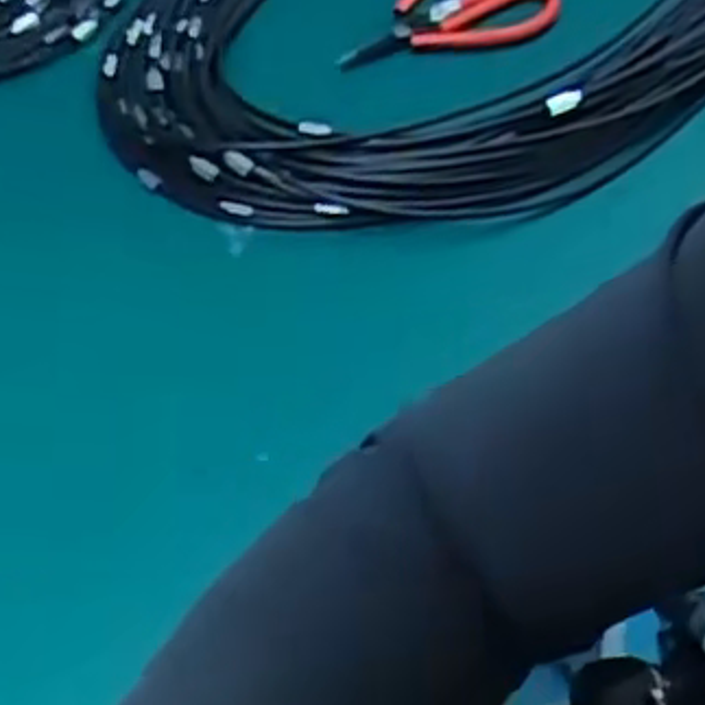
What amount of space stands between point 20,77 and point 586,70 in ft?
1.08

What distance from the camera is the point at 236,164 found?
62.3 cm

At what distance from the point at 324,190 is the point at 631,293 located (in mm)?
320

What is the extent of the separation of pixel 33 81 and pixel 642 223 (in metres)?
0.37

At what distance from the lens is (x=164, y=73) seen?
69.6cm

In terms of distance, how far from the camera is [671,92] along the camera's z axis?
629mm

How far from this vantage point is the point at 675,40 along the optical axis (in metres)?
0.65

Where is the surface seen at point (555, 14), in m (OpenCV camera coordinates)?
(0.114, -0.189, 0.708)

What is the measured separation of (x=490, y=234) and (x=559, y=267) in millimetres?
73

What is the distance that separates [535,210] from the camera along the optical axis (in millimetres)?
603

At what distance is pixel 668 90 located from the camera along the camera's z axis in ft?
2.06

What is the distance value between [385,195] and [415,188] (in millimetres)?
15

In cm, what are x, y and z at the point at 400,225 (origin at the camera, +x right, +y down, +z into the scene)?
(2.3, -6.0, 60.3)

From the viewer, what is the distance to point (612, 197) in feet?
2.03

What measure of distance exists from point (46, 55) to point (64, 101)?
3.0 centimetres

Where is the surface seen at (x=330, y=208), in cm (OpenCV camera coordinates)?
(-1.0, -6.9, 61.1)

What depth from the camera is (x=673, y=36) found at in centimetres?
65.5

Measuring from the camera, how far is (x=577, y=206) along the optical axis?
2.007 ft
